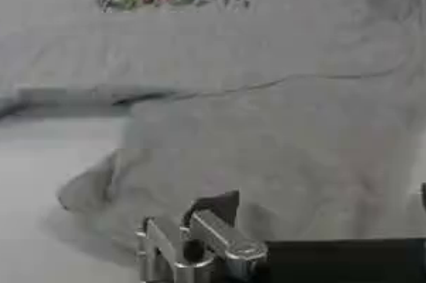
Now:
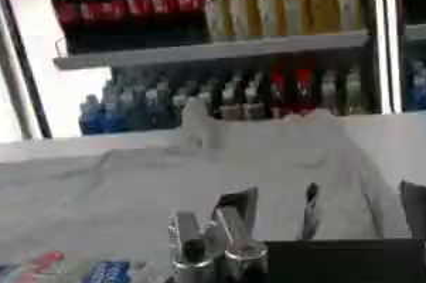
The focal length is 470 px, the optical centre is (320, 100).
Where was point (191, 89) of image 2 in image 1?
out of view
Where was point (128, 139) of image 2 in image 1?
out of view
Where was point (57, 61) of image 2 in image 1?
out of view
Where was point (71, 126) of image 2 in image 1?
out of view
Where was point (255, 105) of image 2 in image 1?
out of view
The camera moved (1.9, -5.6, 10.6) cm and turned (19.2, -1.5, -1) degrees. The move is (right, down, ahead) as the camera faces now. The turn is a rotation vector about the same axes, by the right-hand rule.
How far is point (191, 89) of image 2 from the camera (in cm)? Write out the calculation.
Same point in image 1: out of view, so can't triangulate
Estimated depth: about 141.1 cm
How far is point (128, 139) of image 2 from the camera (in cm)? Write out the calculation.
Same point in image 1: out of view, so can't triangulate
Estimated depth: about 53.5 cm
